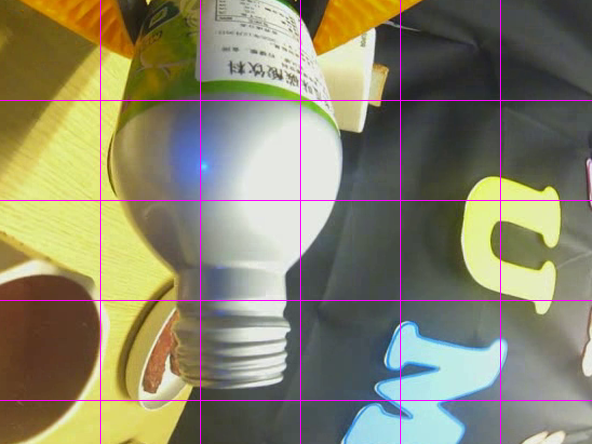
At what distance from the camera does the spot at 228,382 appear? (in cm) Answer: In this image, the depth of the spot at 228,382 is roughly 7.5 cm.
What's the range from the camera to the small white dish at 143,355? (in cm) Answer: The distance between the lens and the small white dish at 143,355 is 34.3 cm.
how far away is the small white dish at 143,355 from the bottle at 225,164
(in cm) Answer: The straight-line distance between the bottle at 225,164 and the small white dish at 143,355 is 36.2 cm.
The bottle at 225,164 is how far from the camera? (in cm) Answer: Relative to the camera, the bottle at 225,164 sits at a depth of 7.2 cm.
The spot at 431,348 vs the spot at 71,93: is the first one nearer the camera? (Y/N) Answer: N.
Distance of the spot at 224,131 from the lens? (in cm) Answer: The estimated depth of the spot at 224,131 from the camera is 7.1 cm.
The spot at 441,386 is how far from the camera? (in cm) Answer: The camera is separated from the spot at 441,386 by 63.9 cm.
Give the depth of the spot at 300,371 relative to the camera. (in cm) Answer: As far as I can tell, the spot at 300,371 is 66.3 cm from the camera.
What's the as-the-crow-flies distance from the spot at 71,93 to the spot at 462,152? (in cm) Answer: Straight-line distance, the spot at 71,93 to the spot at 462,152: 79.5 cm.
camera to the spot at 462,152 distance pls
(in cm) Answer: The spot at 462,152 is at a depth of 75.7 cm.
